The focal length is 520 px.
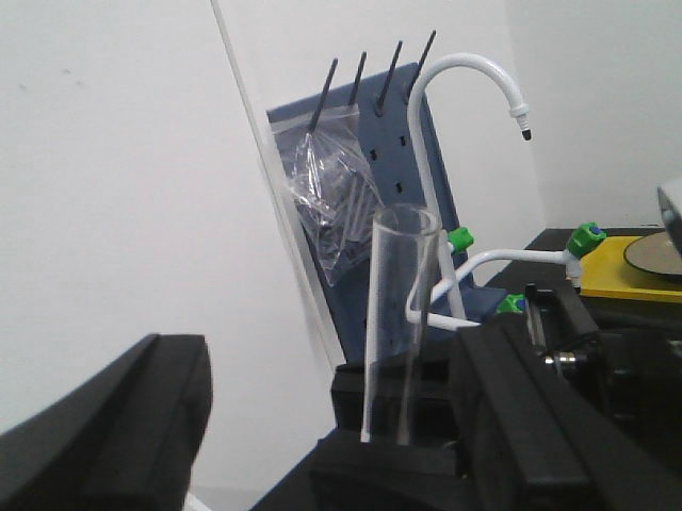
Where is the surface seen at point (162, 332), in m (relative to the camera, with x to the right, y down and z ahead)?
(-0.228, 0.136, 0.734)

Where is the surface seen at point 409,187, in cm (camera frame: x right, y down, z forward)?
(16.7, -9.5, 106.3)

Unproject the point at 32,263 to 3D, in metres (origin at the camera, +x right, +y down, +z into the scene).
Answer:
(-0.345, 0.034, 0.622)

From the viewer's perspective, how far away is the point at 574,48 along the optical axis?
4.241ft

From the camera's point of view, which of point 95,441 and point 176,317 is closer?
point 95,441

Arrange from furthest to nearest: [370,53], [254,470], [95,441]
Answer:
1. [370,53]
2. [254,470]
3. [95,441]

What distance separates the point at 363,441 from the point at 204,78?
26.47 inches

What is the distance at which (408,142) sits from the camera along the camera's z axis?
3.495ft

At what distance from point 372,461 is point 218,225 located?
62.9 cm

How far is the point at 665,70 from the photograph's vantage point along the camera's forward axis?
1.189 meters

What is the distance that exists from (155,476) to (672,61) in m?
1.417

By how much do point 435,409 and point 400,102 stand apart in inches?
34.98

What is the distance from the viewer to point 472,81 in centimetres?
127.1

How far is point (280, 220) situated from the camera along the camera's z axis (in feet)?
2.861

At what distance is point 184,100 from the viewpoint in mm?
754

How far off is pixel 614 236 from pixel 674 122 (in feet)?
0.957

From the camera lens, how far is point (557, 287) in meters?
0.283

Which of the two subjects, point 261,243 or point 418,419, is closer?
point 418,419

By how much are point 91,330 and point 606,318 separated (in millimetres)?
918

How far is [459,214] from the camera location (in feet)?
4.073

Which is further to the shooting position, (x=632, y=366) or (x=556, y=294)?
(x=556, y=294)

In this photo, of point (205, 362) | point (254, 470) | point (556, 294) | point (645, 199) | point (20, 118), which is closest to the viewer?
point (205, 362)

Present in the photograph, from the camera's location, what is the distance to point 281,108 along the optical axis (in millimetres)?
852
